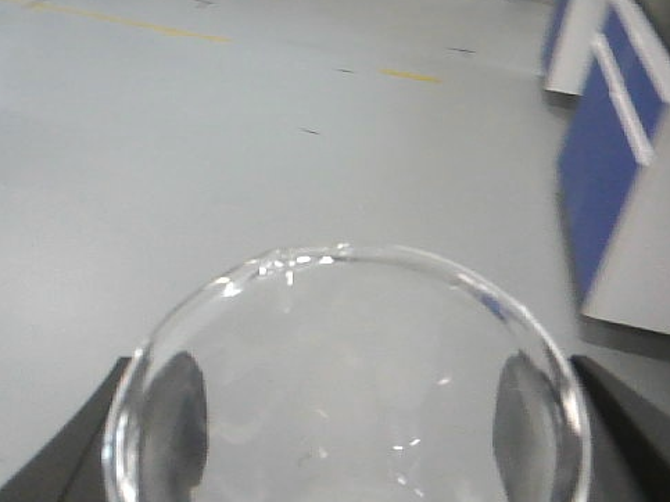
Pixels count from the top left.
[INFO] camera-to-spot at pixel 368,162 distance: 2.3 m.
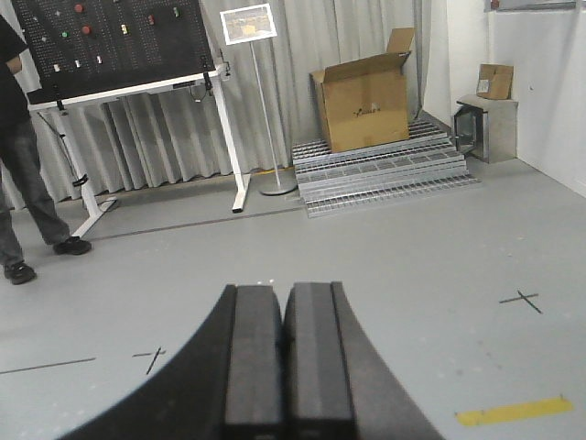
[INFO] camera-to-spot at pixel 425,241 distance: 2.1 m.
